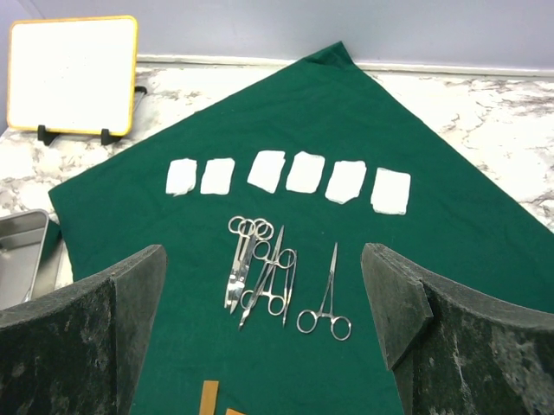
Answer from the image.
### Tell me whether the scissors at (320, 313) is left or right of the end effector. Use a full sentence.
To center on the scissors at (320, 313), the arm must translate right.

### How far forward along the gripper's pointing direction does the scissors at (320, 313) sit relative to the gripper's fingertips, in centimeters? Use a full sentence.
Along where the gripper points, the separation between its tips and the scissors at (320, 313) is 8.8 cm.

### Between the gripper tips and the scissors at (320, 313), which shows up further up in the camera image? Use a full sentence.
In the camera image, the gripper tips appear further up.

